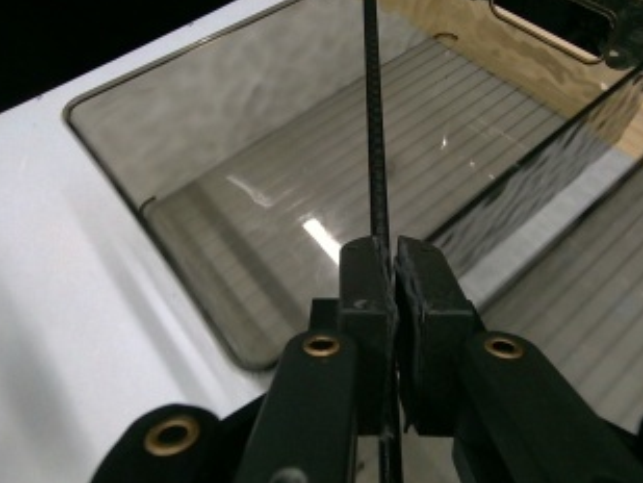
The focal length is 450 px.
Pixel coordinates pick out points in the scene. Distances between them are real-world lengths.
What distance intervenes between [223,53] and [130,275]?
0.13 meters

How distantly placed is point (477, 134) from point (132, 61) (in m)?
0.26

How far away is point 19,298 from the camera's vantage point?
0.798ft

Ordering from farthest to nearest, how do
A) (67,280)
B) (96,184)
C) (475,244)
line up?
(96,184), (67,280), (475,244)

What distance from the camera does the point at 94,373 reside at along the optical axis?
21.8 centimetres

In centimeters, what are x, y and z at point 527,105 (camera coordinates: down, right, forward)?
(-8.8, 13.2, 28.4)

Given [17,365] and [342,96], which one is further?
[342,96]

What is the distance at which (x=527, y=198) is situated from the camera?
0.21 m

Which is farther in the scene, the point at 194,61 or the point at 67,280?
the point at 67,280

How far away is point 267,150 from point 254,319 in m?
0.11

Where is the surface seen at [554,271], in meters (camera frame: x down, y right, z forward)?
(0.015, 0.117, 0.222)

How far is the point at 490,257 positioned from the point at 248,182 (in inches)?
5.59

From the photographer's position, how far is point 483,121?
0.914 ft

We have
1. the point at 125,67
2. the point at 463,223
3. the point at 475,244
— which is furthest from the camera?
the point at 125,67

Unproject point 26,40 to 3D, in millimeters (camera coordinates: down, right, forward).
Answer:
(-215, -315, 492)

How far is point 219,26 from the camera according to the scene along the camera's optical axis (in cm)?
35.7

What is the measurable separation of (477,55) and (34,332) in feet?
1.05

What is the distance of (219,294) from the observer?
23.3 cm

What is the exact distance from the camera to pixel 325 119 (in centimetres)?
28.9

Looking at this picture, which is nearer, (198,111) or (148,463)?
(148,463)

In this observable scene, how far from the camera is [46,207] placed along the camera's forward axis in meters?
0.27

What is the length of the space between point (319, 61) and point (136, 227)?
0.482 ft

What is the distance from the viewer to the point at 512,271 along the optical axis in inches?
8.84
